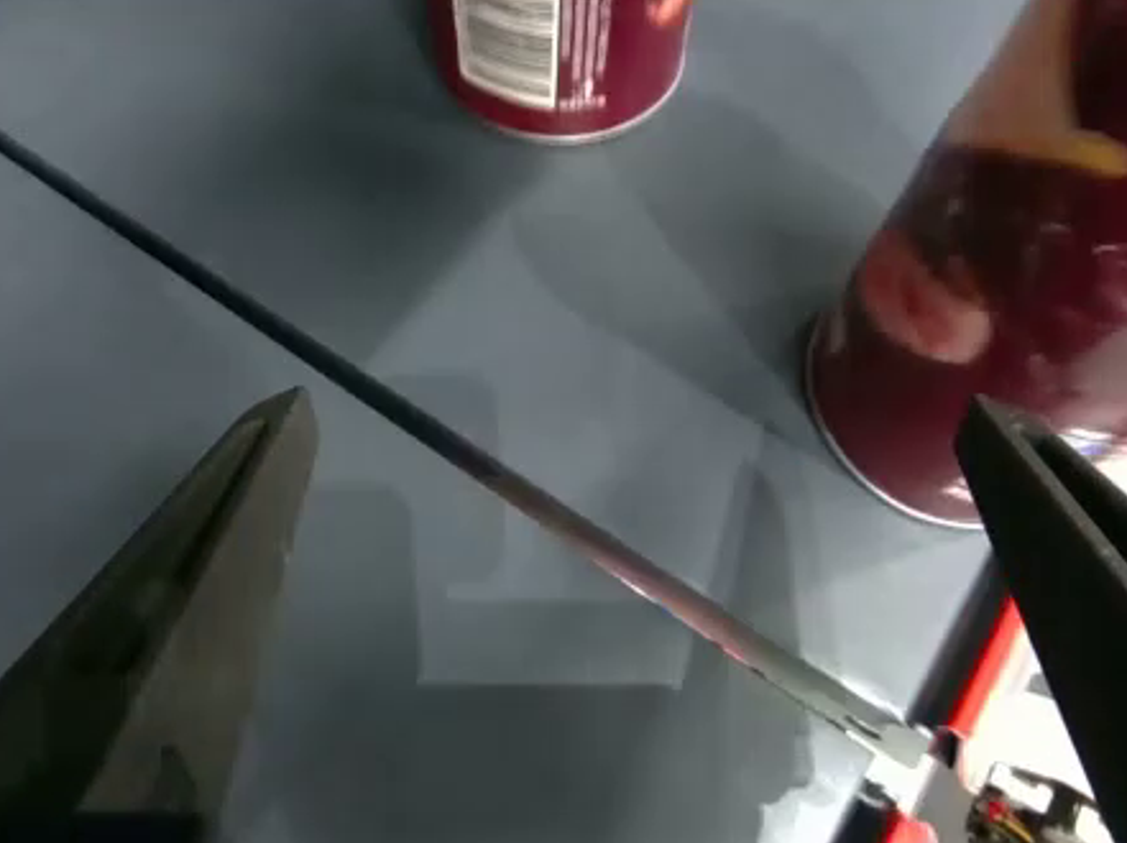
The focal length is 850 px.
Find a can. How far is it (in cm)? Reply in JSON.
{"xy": [560, 52], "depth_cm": 18.6}
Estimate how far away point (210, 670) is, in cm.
8.7
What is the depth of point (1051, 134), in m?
0.107
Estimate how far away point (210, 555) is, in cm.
8.9
